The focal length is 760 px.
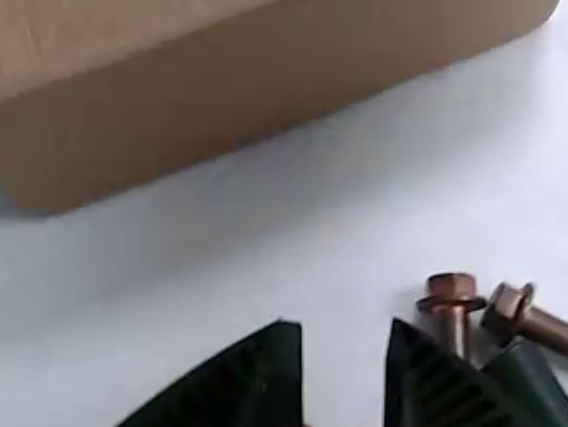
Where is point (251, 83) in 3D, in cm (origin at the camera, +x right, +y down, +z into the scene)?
(-0.9, -3.8, 22.8)

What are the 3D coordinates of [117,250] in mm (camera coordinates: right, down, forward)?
(-54, 12, 250)

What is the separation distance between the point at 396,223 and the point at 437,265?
0.019 metres

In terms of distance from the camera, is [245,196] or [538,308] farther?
[245,196]

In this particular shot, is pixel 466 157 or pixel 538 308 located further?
pixel 466 157

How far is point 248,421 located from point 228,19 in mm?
120

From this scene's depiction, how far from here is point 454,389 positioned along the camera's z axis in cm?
11.3

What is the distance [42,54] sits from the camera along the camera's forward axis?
0.284 meters

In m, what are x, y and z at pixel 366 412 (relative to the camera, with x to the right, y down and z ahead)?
(0.024, 0.059, 0.222)

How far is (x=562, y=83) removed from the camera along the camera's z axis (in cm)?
26.2

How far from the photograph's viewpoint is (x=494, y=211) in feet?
0.802

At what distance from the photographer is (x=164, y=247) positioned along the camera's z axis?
0.249 meters

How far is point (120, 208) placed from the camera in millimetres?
256

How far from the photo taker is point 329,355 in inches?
9.06

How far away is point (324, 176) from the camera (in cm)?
25.5

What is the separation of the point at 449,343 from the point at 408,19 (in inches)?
3.88

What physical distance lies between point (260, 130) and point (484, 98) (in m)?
0.079

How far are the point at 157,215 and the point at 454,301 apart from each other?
10.1 centimetres

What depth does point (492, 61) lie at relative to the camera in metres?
0.268

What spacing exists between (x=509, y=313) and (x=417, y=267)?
0.114 ft
